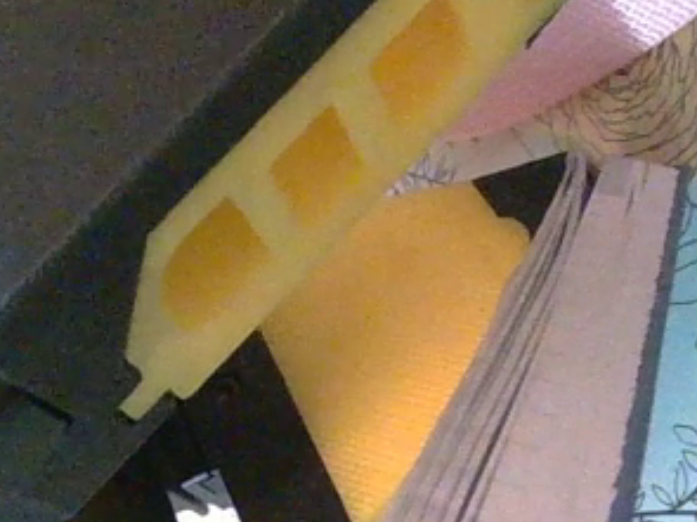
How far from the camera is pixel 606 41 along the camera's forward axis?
0.454ft

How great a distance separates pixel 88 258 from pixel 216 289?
14 millimetres

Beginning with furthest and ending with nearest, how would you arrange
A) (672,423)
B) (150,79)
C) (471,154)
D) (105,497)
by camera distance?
(471,154) > (672,423) > (105,497) > (150,79)

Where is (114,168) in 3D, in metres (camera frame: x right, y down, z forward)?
(-0.015, -0.006, 0.060)

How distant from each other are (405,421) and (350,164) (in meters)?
0.070

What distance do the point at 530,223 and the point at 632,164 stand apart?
0.018 metres

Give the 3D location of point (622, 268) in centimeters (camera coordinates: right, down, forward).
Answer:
(3.2, 0.1, 11.2)

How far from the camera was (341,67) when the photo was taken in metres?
0.069

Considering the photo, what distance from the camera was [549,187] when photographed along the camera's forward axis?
14.7 centimetres

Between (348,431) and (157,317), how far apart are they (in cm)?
7.6

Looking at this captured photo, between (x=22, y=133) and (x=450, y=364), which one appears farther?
(x=450, y=364)

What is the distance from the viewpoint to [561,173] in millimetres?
147

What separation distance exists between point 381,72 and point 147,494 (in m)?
0.075

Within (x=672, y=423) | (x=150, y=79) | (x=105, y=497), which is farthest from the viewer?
(x=672, y=423)

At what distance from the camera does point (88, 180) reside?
60 millimetres

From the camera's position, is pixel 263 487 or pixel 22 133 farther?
pixel 263 487

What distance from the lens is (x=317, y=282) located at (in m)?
0.151

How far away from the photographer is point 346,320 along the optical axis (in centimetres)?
14.7

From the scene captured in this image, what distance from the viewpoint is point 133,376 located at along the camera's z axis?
0.070 metres

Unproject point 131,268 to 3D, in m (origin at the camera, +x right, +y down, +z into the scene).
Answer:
(-0.015, 0.000, 0.064)

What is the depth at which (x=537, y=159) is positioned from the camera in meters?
0.159
